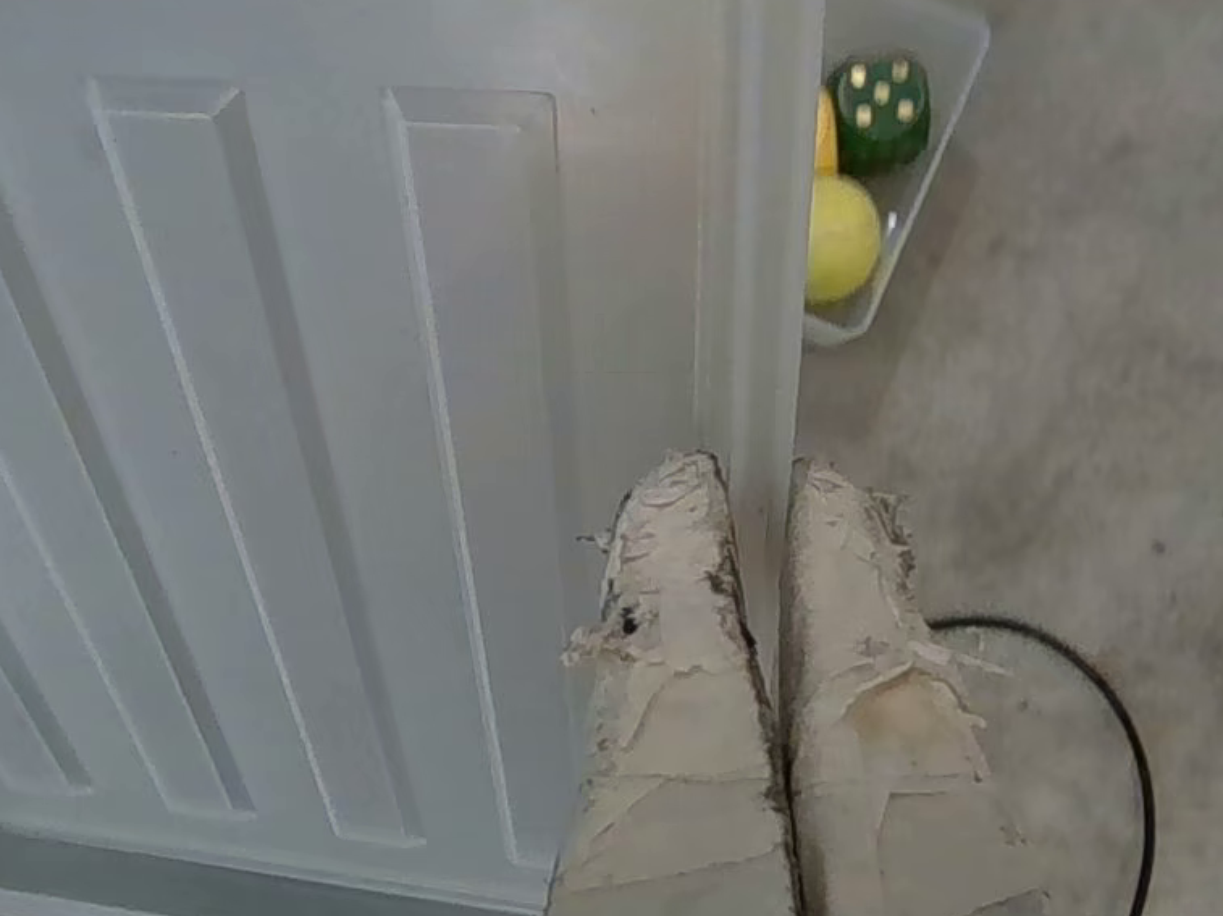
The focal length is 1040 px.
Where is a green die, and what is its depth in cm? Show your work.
Pixel: (884, 113)
Edges: (871, 55), (895, 172)
Apparent span = √((895 - 871)² + (172 - 55)²) = 119 px
Actual span ≈ 5.9 cm
Depth = focal length · actual span / apparent span = 1040 · 5.9 / 119 = 51.6 cm
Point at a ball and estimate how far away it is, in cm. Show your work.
Pixel: (840, 236)
Edges: (841, 301), (848, 178)
Apparent span = √((848 - 841)² + (301 - 178)²) = 123 px
Actual span ≈ 6.2 cm
Depth = focal length · actual span / apparent span = 1040 · 6.2 / 123 = 52.4 cm
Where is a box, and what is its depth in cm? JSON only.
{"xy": [960, 42], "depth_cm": 51.7}
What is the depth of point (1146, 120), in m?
0.576
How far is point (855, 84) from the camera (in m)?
0.537
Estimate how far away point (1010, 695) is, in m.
0.565
